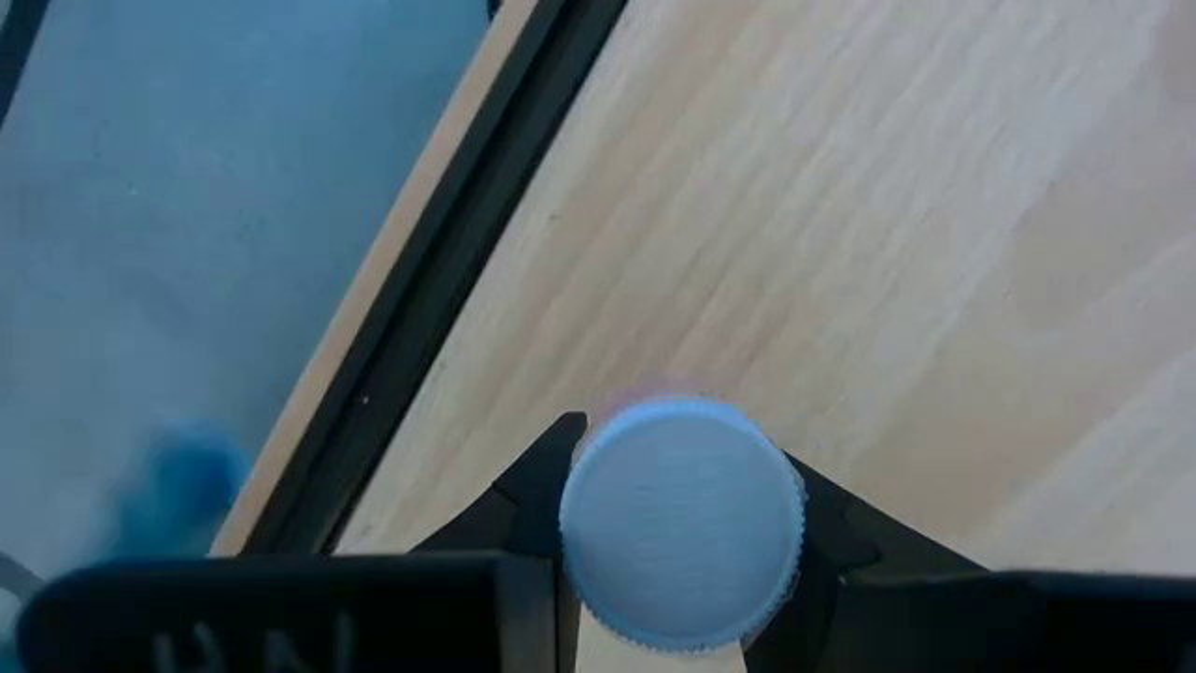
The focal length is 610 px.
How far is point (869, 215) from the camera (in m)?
0.126
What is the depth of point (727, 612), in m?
0.064
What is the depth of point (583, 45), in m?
0.136
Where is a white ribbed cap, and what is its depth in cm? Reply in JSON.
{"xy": [683, 503], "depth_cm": 6.5}
